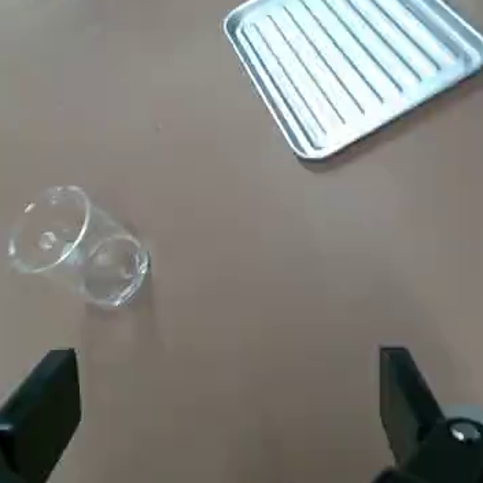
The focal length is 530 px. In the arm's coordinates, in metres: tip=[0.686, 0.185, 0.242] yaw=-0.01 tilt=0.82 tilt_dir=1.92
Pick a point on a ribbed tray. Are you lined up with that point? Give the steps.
Ribbed tray: at (357, 51)
Where the gripper would land if lowered straight down: (386, 461)
Error right in the image ≈ 0.022 m (measured parallel to the ground, though from here the point appears left of the landing spot)
Error up in the image ≈ 0.365 m
Image right, in the arm's axes = (cos(yaw), sin(yaw)) = (cos(-0.01), sin(-0.01)) = (1.000, -0.010)
Image up, in the arm's axes = (-sin(yaw), cos(yaw)) = (0.010, 1.000)
Move = error right * image right + error up * image up = 0.022 * (1.000, -0.010) + 0.365 * (0.010, 1.000) = (0.026, 0.365) m
New position = tip + move = (0.686, 0.185) + (0.026, 0.365) = (0.712, 0.550) m
Length of the move = sqrt(0.026^2 + 0.365^2) = 0.366 m
Lined up (within 0.02 m)? 0.366 >= 0.02, so no
